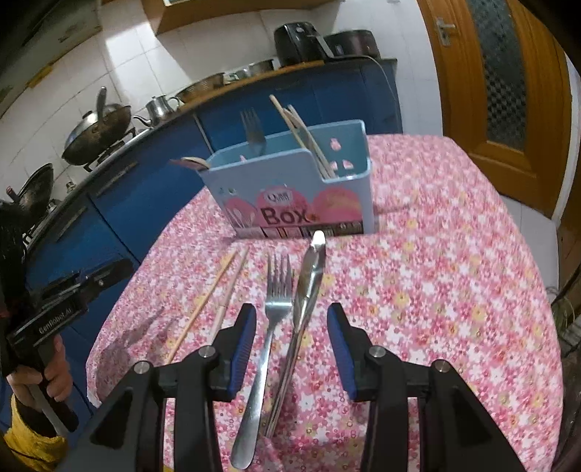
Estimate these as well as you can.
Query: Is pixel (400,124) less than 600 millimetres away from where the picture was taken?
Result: no
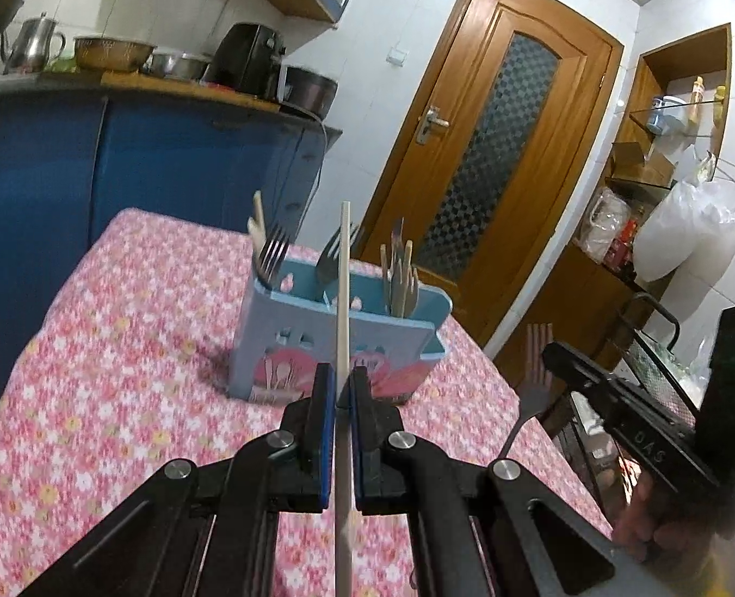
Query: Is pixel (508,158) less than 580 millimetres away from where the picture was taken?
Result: no
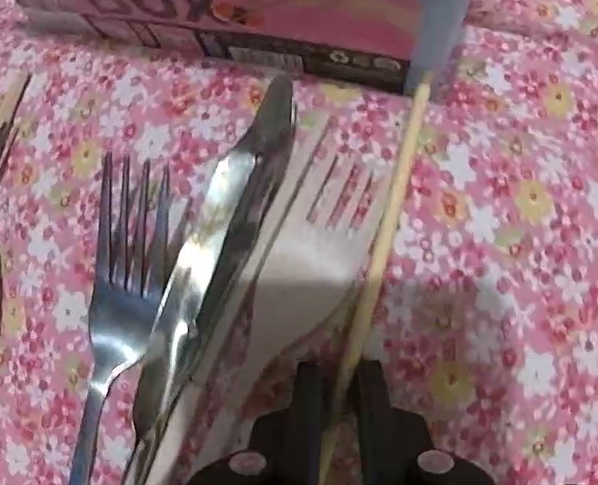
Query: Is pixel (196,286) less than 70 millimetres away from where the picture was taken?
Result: no
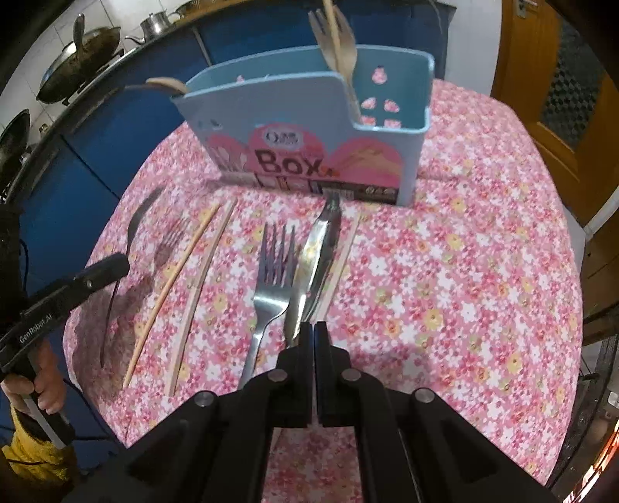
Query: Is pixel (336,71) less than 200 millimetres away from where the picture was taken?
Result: yes
